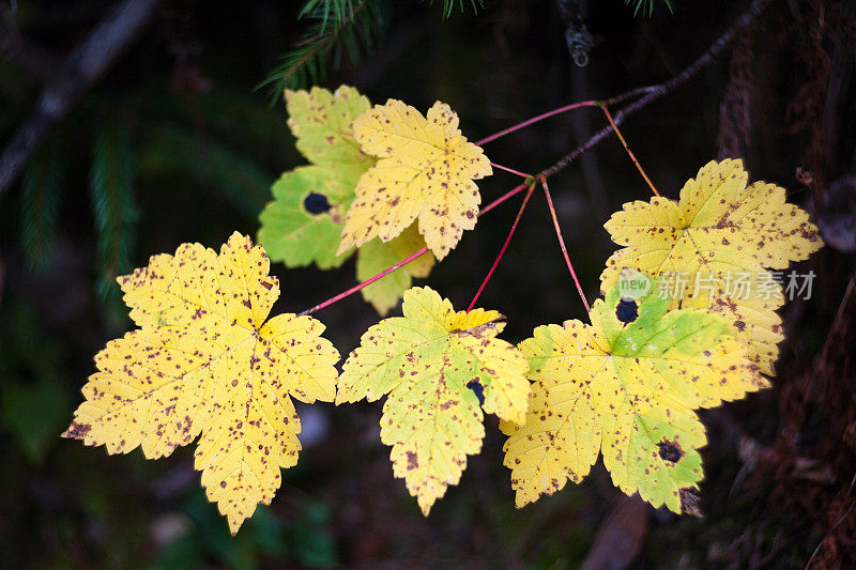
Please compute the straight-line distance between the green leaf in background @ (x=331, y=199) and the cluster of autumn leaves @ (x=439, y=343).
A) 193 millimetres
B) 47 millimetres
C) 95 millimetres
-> C)
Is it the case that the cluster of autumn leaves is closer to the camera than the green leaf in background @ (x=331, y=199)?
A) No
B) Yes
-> B)
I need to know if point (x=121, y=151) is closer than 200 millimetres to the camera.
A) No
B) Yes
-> A)
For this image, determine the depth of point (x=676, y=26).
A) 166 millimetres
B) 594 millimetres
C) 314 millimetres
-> C)
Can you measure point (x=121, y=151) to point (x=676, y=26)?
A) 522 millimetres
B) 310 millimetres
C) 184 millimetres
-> B)
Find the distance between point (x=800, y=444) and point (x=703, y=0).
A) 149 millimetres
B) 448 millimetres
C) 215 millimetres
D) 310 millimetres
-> C)
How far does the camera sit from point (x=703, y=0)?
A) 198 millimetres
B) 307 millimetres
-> B)
